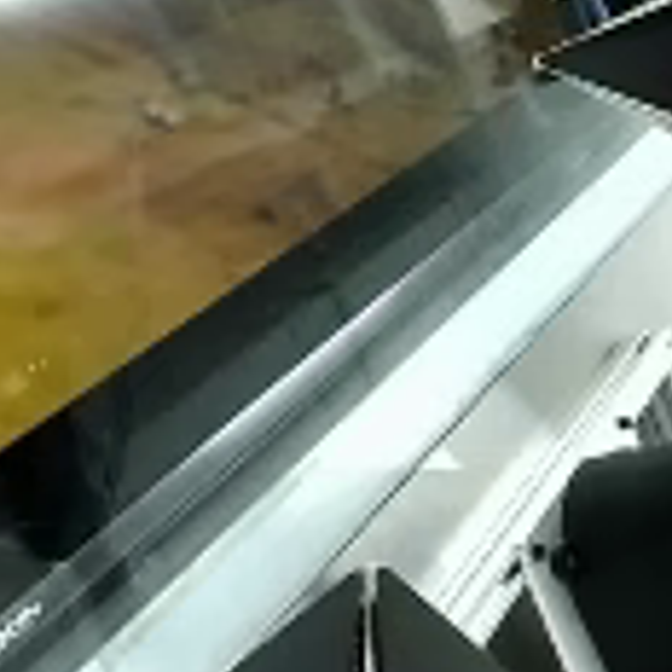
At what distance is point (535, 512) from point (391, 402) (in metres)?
0.097

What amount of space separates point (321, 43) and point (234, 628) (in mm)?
281

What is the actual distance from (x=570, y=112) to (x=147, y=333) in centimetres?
40.3

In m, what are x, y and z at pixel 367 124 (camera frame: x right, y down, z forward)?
(0.015, -0.100, 0.662)

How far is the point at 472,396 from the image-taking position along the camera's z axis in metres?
0.654

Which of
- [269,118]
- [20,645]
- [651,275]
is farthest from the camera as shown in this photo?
[651,275]

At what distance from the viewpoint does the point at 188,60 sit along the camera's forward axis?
566mm

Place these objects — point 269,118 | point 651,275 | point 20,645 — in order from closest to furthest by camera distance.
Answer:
point 20,645
point 269,118
point 651,275

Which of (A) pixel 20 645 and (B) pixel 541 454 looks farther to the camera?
(B) pixel 541 454

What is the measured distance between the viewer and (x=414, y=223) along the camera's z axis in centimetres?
67.8

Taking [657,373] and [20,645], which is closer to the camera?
[20,645]

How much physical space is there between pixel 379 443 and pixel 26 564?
185 millimetres

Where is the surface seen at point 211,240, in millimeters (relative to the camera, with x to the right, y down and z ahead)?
(-49, -38, 556)

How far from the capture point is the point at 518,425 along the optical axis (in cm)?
70.2

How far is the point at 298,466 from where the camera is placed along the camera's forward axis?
0.544 m

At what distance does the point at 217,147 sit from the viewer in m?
0.570

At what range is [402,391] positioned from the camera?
0.609 metres

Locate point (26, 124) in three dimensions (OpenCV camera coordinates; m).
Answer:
(-0.107, -0.073, 0.489)

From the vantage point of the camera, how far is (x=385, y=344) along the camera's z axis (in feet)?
2.056

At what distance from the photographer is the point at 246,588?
50.6 cm

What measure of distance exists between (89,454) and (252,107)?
0.184 metres

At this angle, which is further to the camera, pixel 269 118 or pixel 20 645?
pixel 269 118

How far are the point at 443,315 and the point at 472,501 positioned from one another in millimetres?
89
